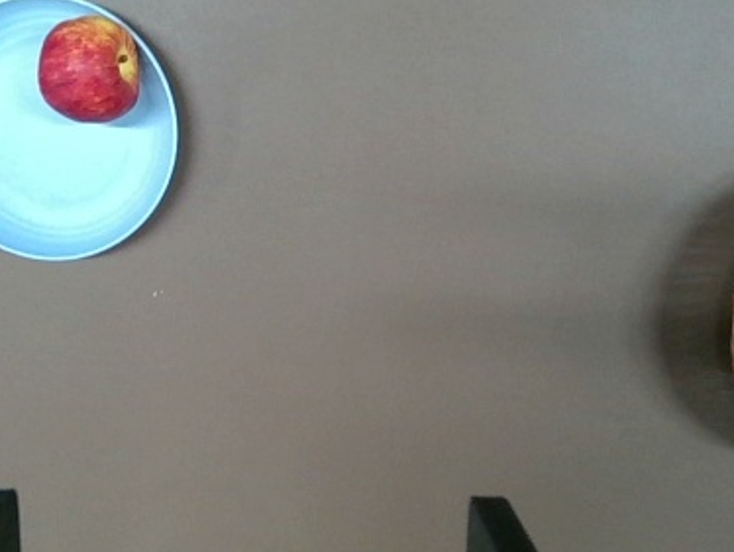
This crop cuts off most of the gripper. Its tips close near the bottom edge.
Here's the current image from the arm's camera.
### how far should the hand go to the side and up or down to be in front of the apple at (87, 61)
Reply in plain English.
Just 12.8 cm left and 15.8 cm up.

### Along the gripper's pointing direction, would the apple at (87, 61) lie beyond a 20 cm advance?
Yes

